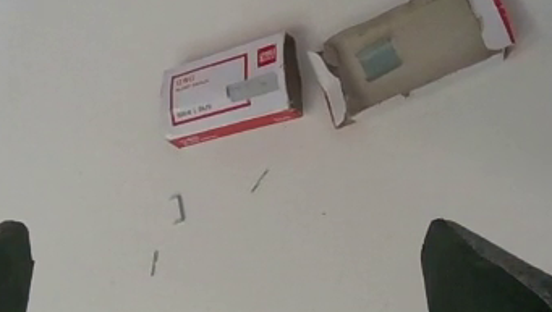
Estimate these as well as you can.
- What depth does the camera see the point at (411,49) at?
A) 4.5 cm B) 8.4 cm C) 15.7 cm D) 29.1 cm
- D)
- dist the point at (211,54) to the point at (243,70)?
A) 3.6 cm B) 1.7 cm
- A)
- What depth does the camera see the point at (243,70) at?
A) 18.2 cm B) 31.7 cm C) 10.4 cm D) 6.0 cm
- B)
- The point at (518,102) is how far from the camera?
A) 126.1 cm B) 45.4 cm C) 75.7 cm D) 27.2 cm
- D)
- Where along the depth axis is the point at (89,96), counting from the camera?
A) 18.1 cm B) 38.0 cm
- B)
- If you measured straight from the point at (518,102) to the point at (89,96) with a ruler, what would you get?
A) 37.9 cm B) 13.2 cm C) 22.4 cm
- C)
